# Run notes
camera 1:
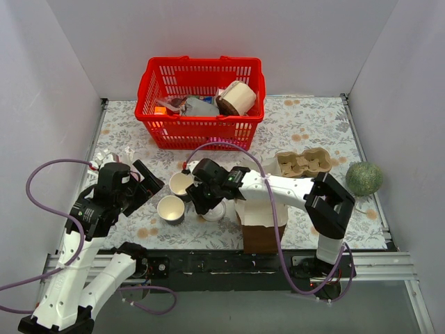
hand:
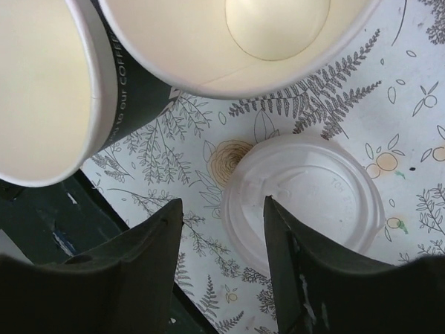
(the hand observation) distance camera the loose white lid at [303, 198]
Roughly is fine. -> About 18 cm from the camera.
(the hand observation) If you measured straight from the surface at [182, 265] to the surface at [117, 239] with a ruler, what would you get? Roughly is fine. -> Looks like 17 cm.
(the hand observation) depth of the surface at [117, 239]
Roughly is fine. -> Roughly 9 cm from the viewpoint.
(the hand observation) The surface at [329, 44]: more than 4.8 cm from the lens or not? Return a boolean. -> True
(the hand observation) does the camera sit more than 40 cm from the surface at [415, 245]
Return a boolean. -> False
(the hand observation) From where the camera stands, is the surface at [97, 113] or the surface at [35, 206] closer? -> Looks like the surface at [97, 113].
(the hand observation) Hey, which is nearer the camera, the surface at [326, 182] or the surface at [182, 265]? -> Looks like the surface at [326, 182].
